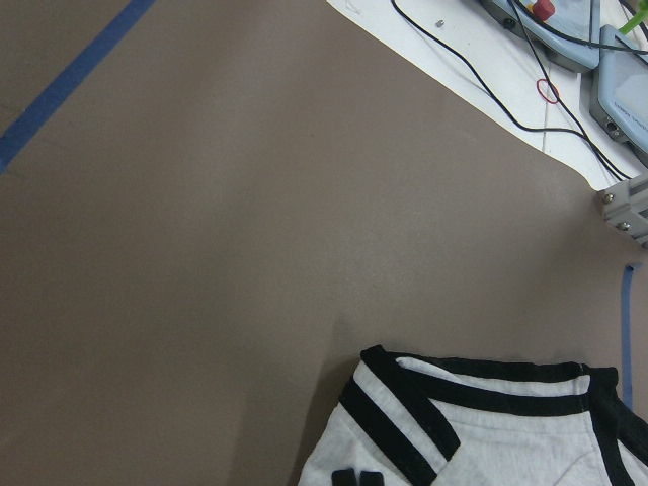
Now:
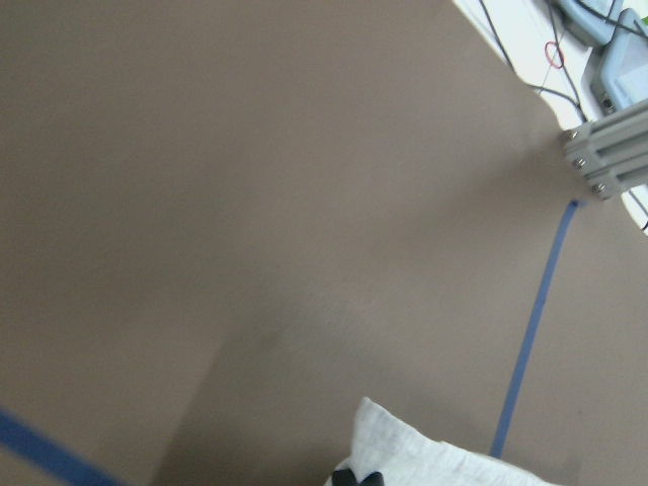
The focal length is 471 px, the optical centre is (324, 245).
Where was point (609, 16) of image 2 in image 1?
[590, 40]
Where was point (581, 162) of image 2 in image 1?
[626, 225]
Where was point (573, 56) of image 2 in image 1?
[565, 86]
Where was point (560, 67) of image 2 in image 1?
[556, 102]
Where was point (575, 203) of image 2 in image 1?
[630, 267]
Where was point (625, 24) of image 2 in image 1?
[607, 43]
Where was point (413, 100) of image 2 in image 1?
[445, 213]
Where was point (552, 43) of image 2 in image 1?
[542, 79]
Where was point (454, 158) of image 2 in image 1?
[501, 263]
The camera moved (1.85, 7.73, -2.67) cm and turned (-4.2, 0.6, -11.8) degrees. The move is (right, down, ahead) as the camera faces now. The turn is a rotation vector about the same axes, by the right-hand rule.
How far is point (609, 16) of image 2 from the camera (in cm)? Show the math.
Same point in image 1: (590, 40)
Lens distortion: small
Corrected for the turn = (590, 40) rotated by (4.2, -0.6, 11.8) degrees = (632, 60)
Disparity in y = 60 - 16 = 44 px
Pixels from centre = 60 - 245 = -185 px
Depth = (focal length * move down - pixels from centre * move ahead) / disparity = (471 * 7.73 - (-185) * (-2.67)) / 44 = (3640.83 - 493.95) / 44 = 3146.88 / 44 = 71.5 cm
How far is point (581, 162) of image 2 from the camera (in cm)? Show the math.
Same point in image 1: (626, 225)
Lens distortion: small
Corrected for the turn = (626, 225) rotated by (4.2, -0.6, 11.8) degrees = (621, 252)
Disparity in y = 252 - 162 = 90 px
Pixels from centre = 252 - 245 = 7 px
Depth = (focal length * move down - pixels from centre * move ahead) / disparity = (471 * 7.73 - 7 * (-2.67)) / 90 = (3640.83 - (-18.69)) / 90 = 3659.52 / 90 = 40.7 cm
